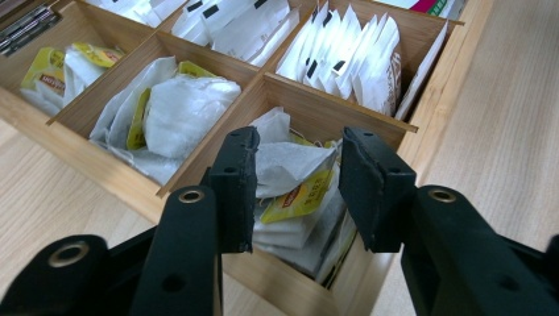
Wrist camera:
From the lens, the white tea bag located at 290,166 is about 11.7 centimeters away.
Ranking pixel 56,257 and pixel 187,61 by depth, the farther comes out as pixel 187,61.
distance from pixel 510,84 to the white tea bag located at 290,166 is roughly 19.8 centimeters
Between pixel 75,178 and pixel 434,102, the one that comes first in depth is pixel 434,102.
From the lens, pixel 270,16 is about 16.4 centimeters away.
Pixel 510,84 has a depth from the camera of 20.9 centimeters.
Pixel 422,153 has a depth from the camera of 10.5 centimeters.
